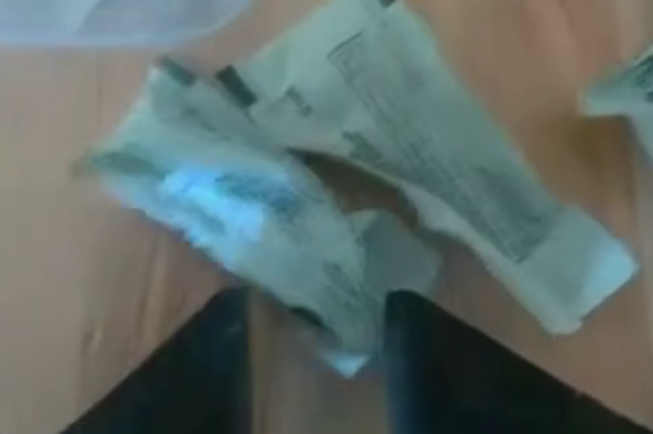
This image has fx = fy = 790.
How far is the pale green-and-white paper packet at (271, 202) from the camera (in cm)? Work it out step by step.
Real size ≈ 1.8 cm
Edges: (223, 265), (300, 165)
Size in the image = √((300 − 223)² + (265 − 165)²) = 126 px
Distance from the camera = focal length × real size / size in the image = 790 × 1.8 / 126 = 11.3 cm
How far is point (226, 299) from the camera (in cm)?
10.3
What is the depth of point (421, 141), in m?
0.122
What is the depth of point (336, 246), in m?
0.110
